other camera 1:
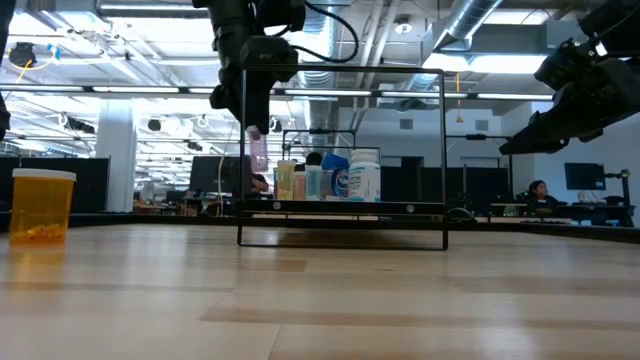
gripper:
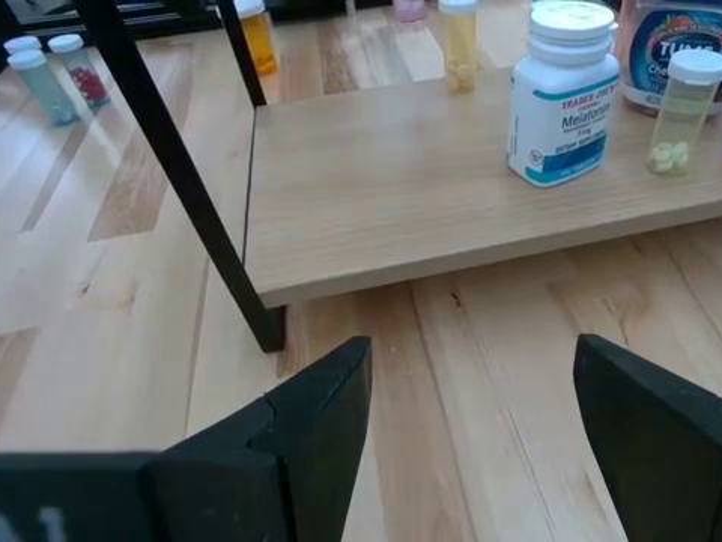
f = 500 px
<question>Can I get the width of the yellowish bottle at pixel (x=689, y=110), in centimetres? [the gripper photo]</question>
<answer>approx. 2.3 centimeters</answer>
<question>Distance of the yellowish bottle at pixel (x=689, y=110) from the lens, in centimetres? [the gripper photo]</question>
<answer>approx. 25.1 centimeters</answer>
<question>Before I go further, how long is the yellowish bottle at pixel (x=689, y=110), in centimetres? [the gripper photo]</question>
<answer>approx. 6.4 centimeters</answer>
